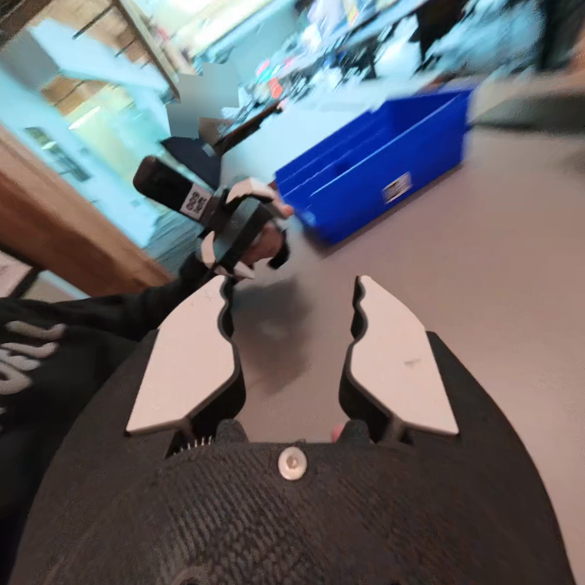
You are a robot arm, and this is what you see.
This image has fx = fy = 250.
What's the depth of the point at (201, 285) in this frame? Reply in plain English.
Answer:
The point at (201, 285) sits about 15.4 inches away.
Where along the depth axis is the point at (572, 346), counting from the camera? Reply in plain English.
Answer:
It's 7.5 inches away.
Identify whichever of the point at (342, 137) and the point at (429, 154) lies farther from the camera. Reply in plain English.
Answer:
My answer is the point at (342, 137).
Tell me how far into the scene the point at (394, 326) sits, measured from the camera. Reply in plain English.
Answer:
Approximately 3.6 inches.
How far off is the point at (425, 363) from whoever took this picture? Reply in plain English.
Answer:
I'd say 3.0 inches.
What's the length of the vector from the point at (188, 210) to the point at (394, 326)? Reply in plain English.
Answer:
Roughly 12.0 inches in a straight line.
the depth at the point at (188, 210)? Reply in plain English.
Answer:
Close to 12.4 inches.
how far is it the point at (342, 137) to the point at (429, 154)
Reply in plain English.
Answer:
roughly 8.1 inches
